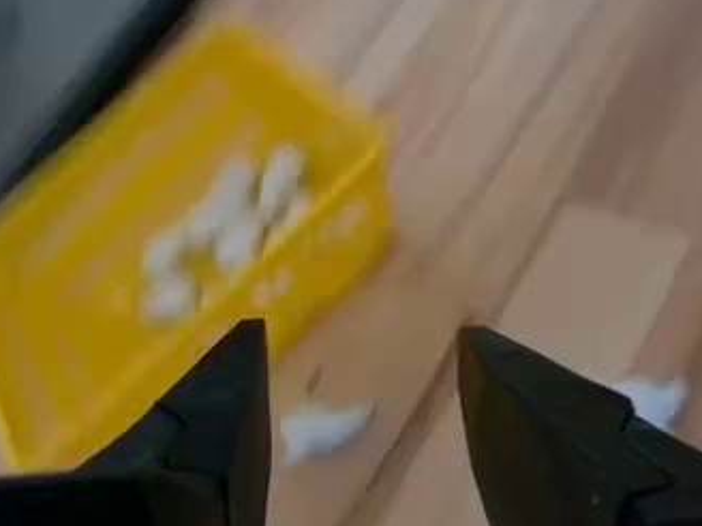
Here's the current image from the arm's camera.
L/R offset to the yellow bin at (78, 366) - 11.0 centimeters left
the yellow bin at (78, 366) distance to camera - 26.8 centimeters
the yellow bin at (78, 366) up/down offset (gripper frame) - 8.1 centimeters down
